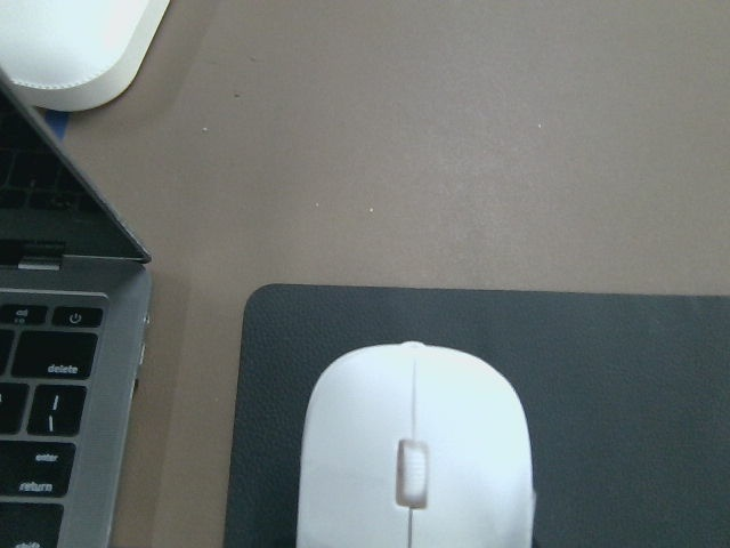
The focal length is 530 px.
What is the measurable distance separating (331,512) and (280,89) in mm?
184

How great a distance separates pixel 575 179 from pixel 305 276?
0.125 metres

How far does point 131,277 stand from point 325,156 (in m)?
0.092

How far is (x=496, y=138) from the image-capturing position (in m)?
0.236

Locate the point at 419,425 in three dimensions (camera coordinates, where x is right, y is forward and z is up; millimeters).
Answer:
(12, 121, -34)

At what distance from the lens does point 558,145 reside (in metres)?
0.236

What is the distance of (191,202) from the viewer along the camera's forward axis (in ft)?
0.708

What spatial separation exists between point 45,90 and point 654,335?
0.861 feet

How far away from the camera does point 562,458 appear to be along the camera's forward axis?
189 mm

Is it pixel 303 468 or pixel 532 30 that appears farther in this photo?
pixel 532 30

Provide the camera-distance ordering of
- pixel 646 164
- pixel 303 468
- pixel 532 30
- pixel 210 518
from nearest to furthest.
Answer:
pixel 303 468
pixel 210 518
pixel 646 164
pixel 532 30

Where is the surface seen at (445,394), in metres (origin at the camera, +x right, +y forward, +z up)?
(0.019, 0.125, -0.028)

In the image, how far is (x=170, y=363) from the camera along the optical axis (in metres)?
0.193

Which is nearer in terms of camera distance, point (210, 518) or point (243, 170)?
point (210, 518)

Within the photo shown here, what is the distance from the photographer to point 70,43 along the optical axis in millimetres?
224

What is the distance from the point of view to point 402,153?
23.0cm

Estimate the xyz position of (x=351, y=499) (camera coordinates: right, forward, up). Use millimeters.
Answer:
(-3, 118, -50)

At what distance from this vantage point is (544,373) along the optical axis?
0.652 ft

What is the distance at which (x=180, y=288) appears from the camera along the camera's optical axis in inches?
7.99

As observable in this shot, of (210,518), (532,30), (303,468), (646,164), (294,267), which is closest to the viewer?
(303,468)

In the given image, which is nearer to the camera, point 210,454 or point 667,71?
point 210,454

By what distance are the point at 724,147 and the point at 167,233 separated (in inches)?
9.79
